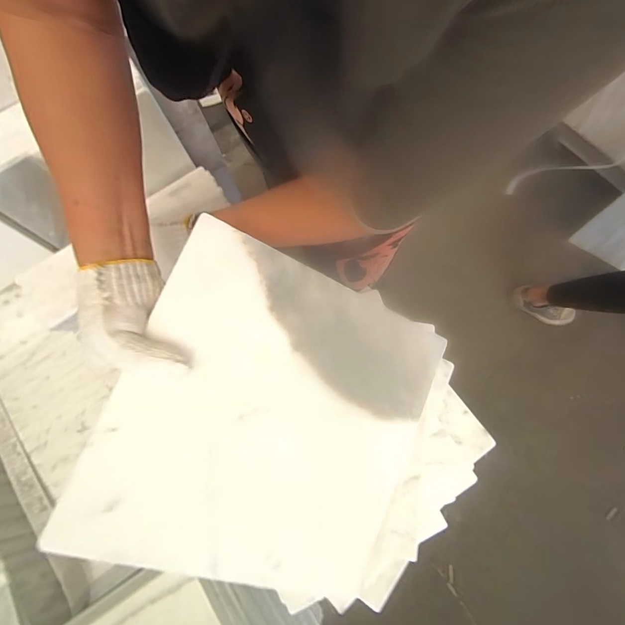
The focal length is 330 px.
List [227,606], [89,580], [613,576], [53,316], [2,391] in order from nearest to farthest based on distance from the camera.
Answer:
[53,316]
[227,606]
[89,580]
[2,391]
[613,576]

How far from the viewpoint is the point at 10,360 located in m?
0.741

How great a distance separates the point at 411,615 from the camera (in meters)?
0.962

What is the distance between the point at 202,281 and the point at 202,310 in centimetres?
2.7

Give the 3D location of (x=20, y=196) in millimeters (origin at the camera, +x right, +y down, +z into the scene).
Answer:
(-485, -192, 545)

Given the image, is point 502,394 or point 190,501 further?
point 502,394

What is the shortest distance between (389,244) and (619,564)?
1219 millimetres

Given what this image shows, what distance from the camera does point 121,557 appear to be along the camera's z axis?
0.912 ft

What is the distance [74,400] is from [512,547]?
1.277m

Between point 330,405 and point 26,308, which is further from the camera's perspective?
point 26,308

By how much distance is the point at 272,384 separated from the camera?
31.6 cm

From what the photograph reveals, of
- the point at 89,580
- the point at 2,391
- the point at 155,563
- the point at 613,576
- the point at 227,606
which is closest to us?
the point at 155,563

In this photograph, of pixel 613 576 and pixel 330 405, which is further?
pixel 613 576

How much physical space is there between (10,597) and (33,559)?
75mm

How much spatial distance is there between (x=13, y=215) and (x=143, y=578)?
0.632 metres

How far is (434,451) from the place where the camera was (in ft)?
1.481

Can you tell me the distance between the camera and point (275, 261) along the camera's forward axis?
315mm

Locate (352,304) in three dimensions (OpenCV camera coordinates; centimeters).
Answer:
(4.2, -0.9, 34.6)

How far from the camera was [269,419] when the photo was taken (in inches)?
12.52

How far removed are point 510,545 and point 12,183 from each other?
1.505 metres

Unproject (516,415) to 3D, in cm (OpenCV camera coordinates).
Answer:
(71.1, 35.8, 114.1)

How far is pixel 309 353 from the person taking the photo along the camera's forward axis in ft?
1.082

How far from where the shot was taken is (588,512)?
1030mm
